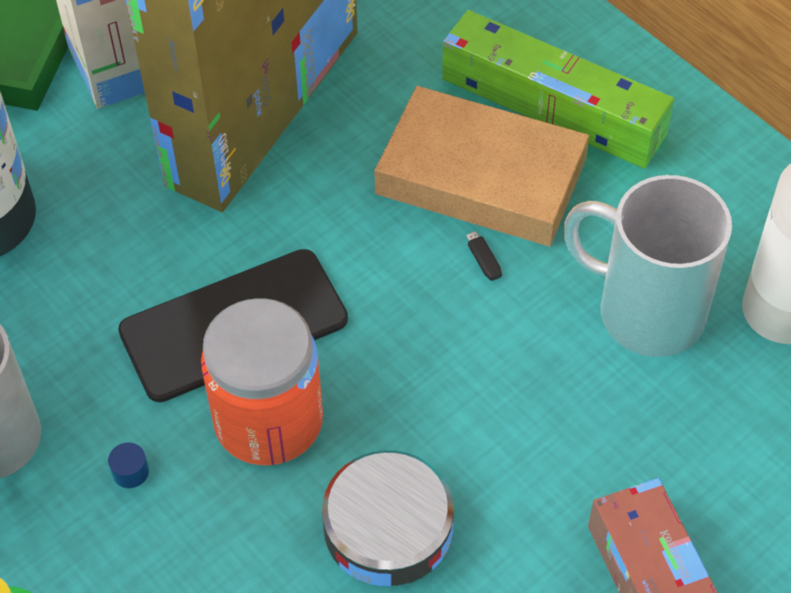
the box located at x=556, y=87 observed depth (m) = 1.230
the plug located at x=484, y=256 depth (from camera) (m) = 1.192
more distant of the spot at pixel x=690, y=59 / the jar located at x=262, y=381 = spot at pixel x=690, y=59
